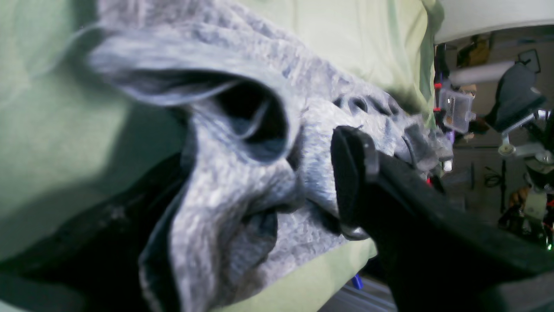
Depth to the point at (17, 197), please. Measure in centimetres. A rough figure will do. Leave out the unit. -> 7
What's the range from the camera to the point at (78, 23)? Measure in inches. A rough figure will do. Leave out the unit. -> 3
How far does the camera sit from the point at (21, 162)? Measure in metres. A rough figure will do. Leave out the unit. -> 0.07
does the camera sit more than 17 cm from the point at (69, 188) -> No
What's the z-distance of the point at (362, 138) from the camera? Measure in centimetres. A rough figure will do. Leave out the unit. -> 8
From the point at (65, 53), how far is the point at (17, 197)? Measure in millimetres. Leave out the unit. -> 45
